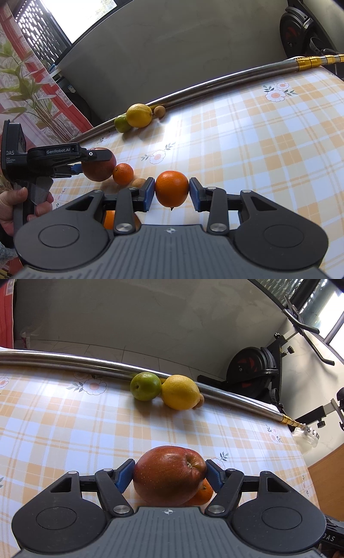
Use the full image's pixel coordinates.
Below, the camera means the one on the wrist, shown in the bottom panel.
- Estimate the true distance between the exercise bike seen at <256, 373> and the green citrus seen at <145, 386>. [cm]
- 106.0 centimetres.
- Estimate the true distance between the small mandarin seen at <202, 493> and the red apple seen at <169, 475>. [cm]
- 7.1 centimetres.
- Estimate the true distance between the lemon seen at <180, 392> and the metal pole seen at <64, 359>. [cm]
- 20.2 centimetres.
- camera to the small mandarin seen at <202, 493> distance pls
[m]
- 0.160 metres.
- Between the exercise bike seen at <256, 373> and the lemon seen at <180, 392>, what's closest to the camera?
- The lemon.
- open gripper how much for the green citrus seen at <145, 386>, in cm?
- 4.8 centimetres.
